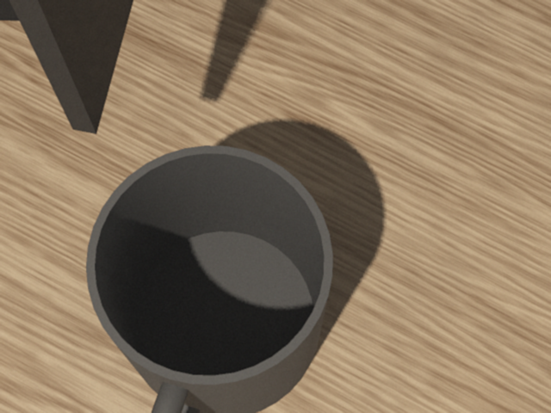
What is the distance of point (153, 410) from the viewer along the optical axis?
36.5 centimetres

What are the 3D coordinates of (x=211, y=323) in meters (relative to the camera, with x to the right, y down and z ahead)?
(-0.028, 0.051, 0.460)

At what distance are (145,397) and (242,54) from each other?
16.6cm

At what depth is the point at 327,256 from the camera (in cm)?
36.6

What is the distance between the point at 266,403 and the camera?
0.437 metres

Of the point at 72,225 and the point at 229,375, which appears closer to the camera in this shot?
the point at 229,375

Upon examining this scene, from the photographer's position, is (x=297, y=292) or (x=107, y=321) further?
(x=297, y=292)

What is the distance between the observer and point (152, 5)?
51.1 centimetres

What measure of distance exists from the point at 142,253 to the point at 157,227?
1.5 cm

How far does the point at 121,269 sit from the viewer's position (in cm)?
42.0

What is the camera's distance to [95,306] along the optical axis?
0.361m

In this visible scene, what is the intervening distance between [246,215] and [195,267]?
40 mm

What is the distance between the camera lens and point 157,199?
0.406m

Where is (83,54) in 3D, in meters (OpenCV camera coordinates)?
(-0.056, -0.045, 0.312)

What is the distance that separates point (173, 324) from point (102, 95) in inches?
5.76

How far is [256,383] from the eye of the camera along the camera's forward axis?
0.372 meters

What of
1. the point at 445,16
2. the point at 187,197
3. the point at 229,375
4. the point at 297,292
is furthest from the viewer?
the point at 445,16

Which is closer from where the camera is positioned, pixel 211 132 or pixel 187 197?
pixel 187 197

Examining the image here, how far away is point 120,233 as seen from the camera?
1.302ft

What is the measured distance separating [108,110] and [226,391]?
174 mm

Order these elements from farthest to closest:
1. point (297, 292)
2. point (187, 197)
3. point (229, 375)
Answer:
point (297, 292), point (187, 197), point (229, 375)

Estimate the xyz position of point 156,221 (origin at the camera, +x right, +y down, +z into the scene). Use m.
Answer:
(-0.048, 0.006, 0.426)

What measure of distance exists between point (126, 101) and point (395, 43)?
0.130 meters
